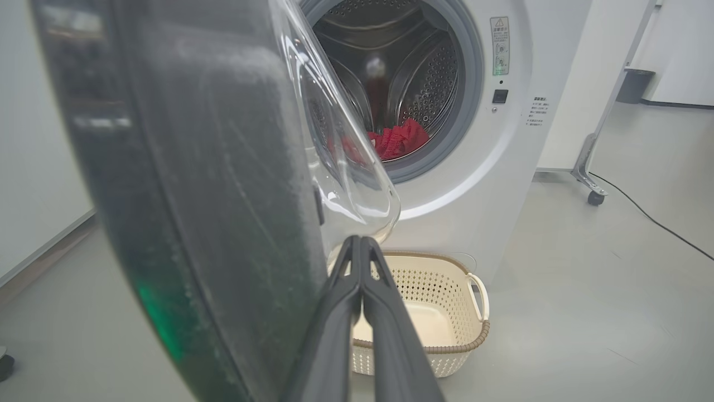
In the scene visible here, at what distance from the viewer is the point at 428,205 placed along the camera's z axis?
1.748 ft

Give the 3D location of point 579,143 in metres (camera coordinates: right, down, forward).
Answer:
(0.869, -0.275, 1.037)

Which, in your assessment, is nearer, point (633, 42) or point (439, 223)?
point (439, 223)

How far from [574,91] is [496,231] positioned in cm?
76.2

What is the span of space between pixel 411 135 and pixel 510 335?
1.713 ft

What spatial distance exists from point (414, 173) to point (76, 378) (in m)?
0.646

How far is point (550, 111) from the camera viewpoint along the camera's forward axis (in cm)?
41.6

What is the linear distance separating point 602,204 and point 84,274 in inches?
62.61

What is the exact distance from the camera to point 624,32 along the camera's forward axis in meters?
0.814

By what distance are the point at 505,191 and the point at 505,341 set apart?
363 mm

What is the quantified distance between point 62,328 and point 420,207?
0.674 meters

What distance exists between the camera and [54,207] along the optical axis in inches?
24.43

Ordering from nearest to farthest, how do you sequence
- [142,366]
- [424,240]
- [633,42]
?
[142,366], [424,240], [633,42]

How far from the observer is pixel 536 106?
0.415 m

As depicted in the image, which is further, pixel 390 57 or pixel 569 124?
pixel 569 124

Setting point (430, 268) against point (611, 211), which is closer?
point (430, 268)

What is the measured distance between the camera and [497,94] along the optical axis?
0.418m

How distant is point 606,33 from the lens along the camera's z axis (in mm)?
820

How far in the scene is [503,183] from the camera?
0.494 m

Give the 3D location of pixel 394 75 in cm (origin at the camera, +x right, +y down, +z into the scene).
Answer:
(9.5, -35.9, 70.1)

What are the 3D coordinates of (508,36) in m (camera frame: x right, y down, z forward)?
(0.213, -0.250, 0.373)

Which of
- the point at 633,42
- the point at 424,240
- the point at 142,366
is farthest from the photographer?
the point at 633,42

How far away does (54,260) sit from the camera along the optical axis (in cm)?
52.6
